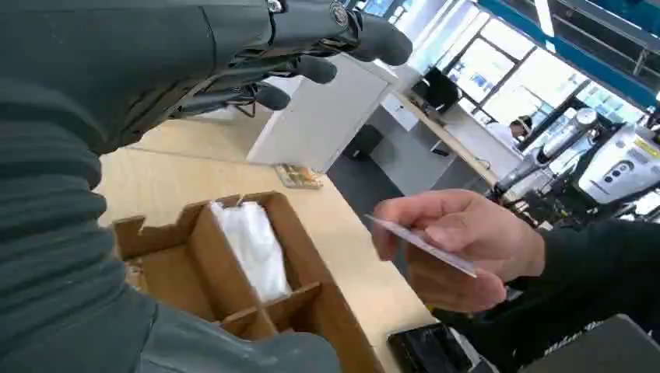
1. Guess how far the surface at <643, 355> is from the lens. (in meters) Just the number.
0.270
